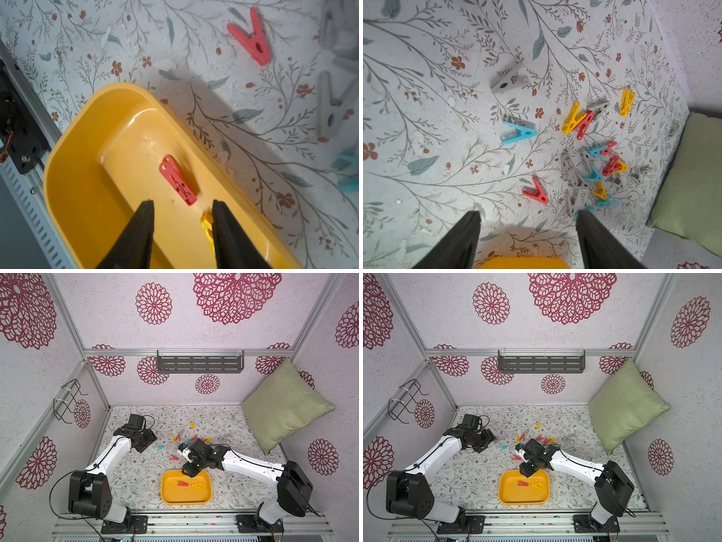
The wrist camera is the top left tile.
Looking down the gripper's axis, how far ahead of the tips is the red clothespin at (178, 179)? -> 3.0 inches
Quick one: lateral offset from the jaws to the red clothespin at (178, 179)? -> 0.2 inches left
